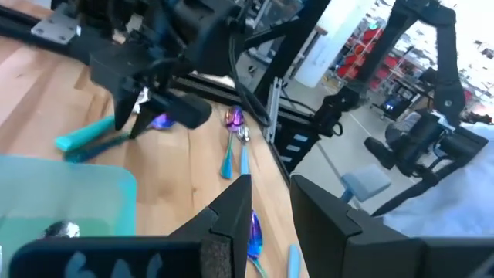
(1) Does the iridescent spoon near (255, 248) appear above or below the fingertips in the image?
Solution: below
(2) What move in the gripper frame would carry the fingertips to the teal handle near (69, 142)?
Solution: left: 8.7 inches, then down: 1.8 inches, then forward: 6.9 inches
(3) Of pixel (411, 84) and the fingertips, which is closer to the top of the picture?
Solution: pixel (411, 84)
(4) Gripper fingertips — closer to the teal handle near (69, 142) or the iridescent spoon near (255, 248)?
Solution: iridescent spoon
